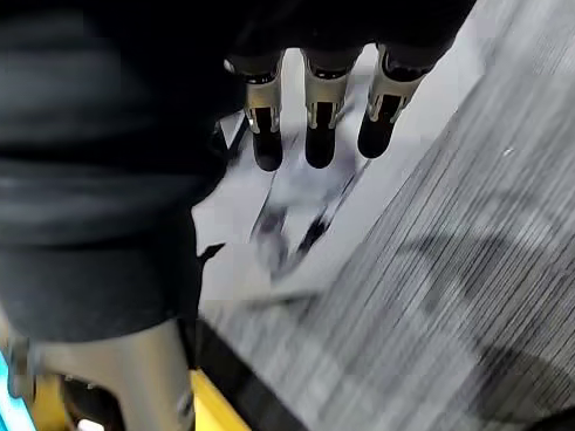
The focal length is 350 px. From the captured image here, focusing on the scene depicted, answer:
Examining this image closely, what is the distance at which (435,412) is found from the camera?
0.55 meters

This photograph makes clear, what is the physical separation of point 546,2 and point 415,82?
1.782ft

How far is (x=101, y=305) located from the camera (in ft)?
0.21

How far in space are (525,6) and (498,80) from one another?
10.5 cm

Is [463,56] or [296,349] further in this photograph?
[296,349]

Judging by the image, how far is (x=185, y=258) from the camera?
0.07 meters

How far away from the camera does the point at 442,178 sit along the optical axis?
554mm

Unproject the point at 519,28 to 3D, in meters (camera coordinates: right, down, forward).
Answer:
(0.333, -0.269, 0.497)

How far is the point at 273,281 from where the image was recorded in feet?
1.51

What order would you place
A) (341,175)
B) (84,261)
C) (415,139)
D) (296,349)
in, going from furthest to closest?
(296,349) > (415,139) > (341,175) > (84,261)

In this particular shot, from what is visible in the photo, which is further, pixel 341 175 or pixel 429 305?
pixel 429 305

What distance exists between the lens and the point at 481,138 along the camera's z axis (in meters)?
0.52

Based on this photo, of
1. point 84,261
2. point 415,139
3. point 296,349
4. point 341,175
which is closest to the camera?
point 84,261

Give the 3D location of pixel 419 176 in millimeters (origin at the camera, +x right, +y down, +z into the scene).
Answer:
(217, -64, 572)

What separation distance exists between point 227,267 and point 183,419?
0.26 metres

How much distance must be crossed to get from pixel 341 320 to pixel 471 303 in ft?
0.75

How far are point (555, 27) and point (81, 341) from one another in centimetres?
63.8

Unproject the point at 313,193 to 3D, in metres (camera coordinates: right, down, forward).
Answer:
(0.028, -0.024, 0.388)

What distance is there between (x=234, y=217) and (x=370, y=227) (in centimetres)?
32.6

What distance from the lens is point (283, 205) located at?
0.36m

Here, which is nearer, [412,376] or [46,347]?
[46,347]

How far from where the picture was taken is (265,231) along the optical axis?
0.37 metres

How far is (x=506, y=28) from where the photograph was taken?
50.7cm
